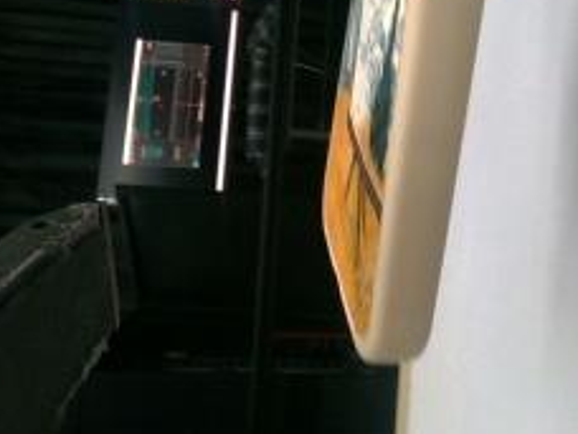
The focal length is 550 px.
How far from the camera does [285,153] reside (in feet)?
3.716

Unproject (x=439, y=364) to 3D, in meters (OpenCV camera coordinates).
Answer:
(0.101, 0.098, 0.364)

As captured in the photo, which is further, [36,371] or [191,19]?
[191,19]

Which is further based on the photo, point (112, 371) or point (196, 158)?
point (196, 158)

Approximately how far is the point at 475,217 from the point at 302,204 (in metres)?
1.039

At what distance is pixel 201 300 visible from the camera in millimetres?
1444

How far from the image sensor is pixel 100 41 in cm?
184.8

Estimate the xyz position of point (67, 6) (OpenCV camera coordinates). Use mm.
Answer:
(-729, -697, 1839)

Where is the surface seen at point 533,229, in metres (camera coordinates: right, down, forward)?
(0.116, 0.006, 0.252)

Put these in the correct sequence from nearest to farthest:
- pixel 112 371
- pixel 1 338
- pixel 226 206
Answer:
pixel 1 338, pixel 112 371, pixel 226 206

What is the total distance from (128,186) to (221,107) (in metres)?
0.373

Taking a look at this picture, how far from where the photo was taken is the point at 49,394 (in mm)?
76

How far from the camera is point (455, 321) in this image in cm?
34.2

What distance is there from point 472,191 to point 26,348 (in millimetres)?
291

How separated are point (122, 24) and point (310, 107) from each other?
0.597 m

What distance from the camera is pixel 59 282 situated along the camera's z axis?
3.08 inches

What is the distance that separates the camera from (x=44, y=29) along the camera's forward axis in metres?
1.842

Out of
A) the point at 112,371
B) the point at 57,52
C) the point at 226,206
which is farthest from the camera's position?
the point at 57,52

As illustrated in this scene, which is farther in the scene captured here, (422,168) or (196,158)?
(196,158)

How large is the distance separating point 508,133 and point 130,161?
1418 millimetres

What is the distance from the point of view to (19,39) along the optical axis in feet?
6.045

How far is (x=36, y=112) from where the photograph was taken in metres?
1.857
